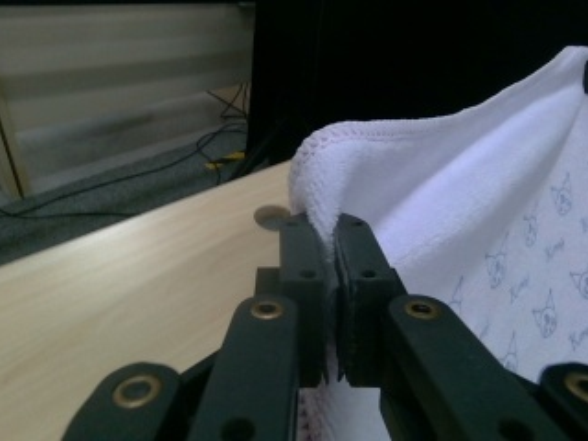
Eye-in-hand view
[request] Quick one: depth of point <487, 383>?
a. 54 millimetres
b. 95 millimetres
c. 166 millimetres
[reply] a
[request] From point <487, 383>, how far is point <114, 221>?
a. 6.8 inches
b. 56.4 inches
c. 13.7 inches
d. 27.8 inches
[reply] b
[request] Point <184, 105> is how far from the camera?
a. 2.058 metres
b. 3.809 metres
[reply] a
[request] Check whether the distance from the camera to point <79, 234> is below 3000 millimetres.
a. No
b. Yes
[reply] b
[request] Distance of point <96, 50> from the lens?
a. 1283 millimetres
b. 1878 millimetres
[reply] a
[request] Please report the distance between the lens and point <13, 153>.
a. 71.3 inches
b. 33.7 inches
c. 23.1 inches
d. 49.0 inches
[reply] d
